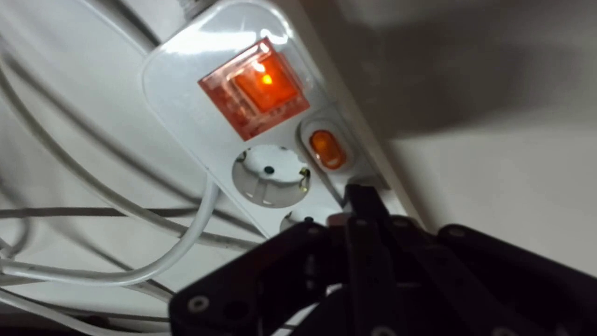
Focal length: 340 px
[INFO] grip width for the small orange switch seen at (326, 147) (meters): 0.012
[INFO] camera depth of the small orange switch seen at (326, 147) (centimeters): 15.9
